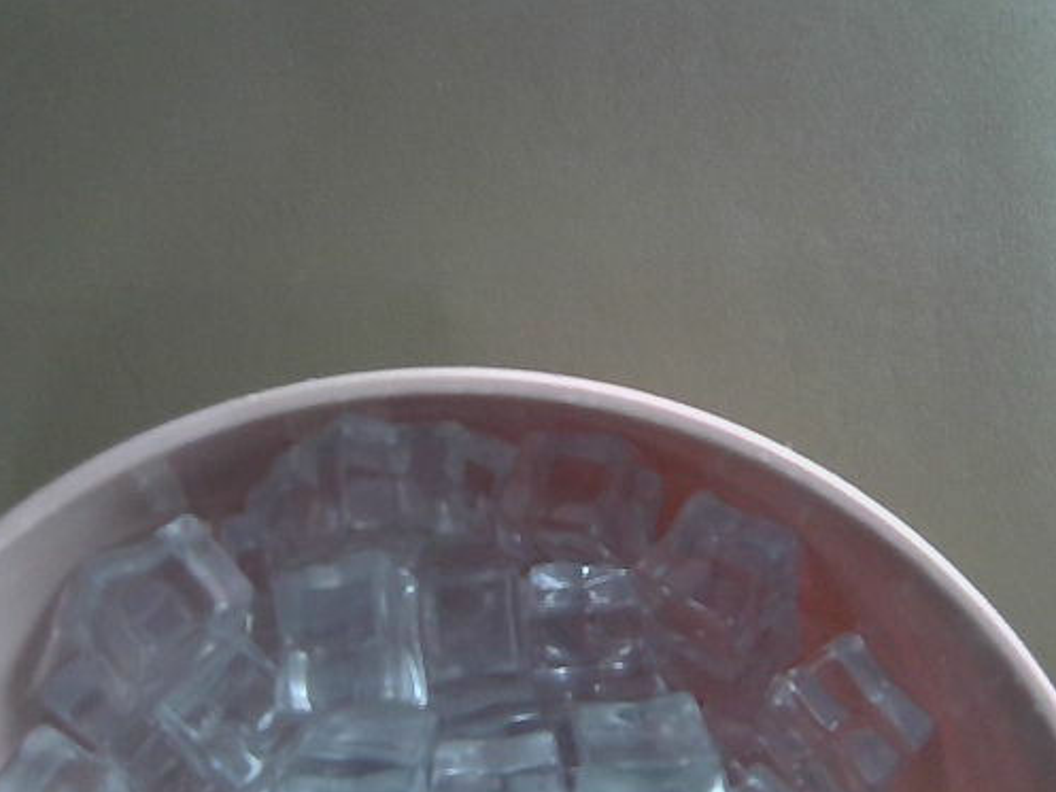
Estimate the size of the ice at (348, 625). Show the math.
Physical size: about 2.5 cm
Edge pixels: (342, 557), (356, 701)
Apparent size = sqrt((356 - 342)^2 + (701 - 557)^2) = 145 px
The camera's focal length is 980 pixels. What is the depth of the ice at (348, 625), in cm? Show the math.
Distance from the camera = focal length * physical size / apparent size = 980 * 2.5 / 145 = 16.9 cm
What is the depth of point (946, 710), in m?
0.176
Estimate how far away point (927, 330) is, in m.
0.234
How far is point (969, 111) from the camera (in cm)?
23.1
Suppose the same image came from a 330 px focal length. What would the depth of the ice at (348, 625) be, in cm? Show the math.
Distance from the camera = focal length * physical size / apparent size = 330 * 2.5 / 145 = 5.7 cm
